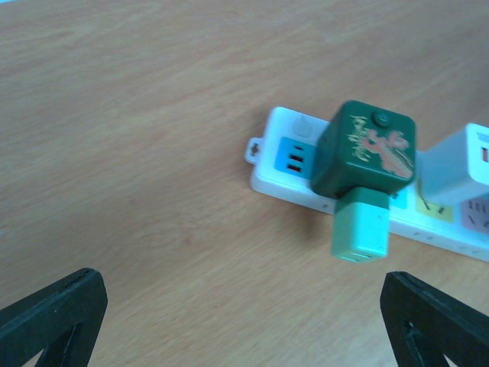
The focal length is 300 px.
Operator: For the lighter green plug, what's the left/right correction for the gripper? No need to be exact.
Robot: right by 8 cm
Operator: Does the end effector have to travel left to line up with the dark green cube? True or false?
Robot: false
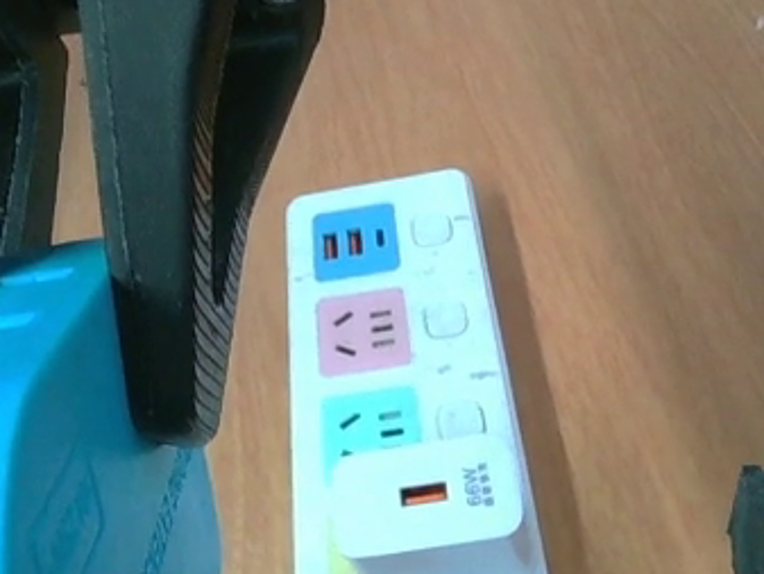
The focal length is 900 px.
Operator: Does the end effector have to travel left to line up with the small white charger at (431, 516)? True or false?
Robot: false
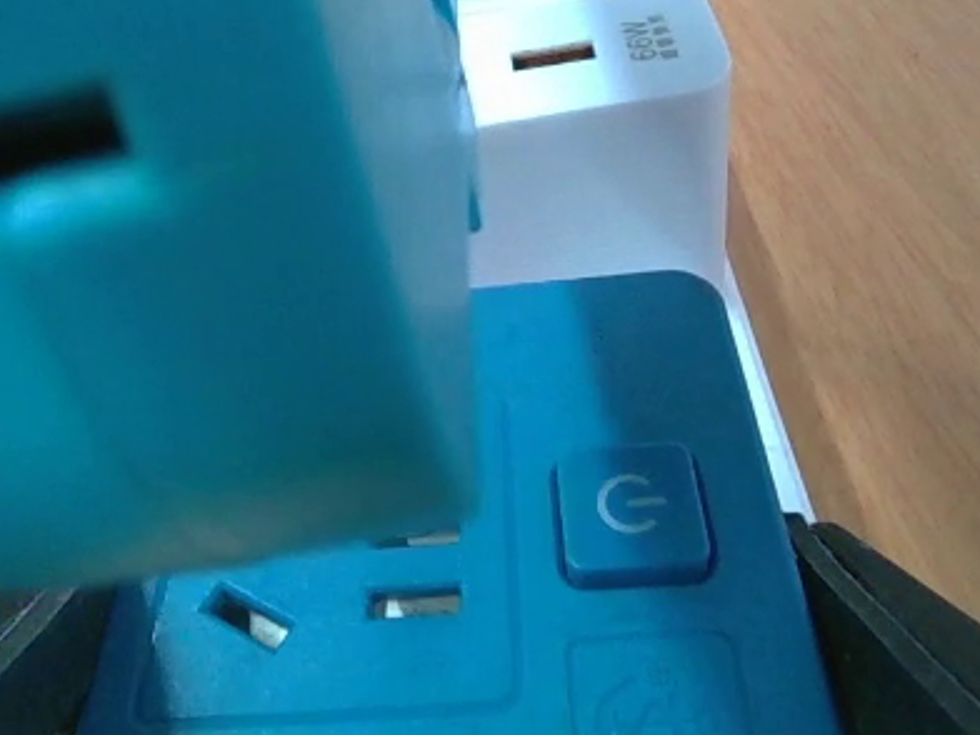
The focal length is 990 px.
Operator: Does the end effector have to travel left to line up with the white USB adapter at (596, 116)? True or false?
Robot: false
